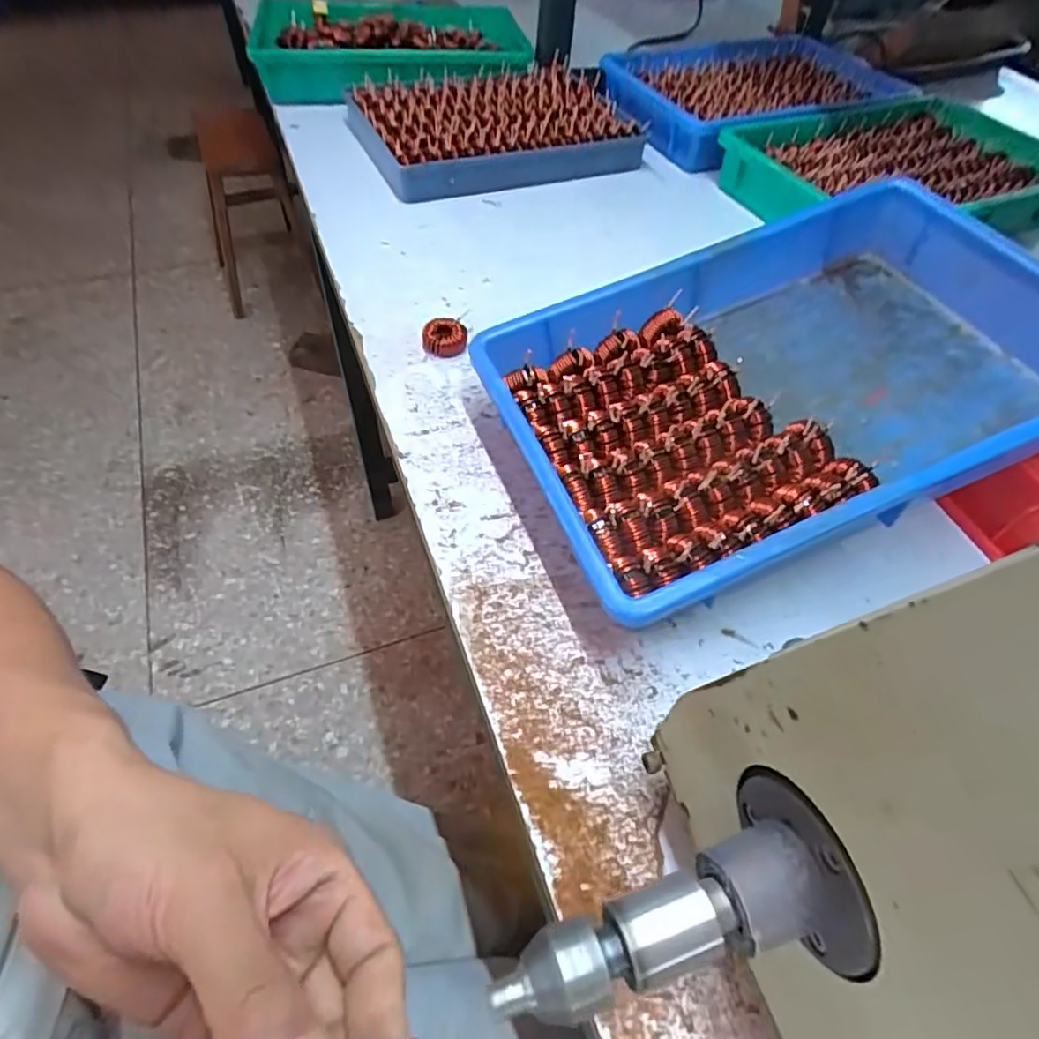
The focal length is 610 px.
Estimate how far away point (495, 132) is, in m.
0.752
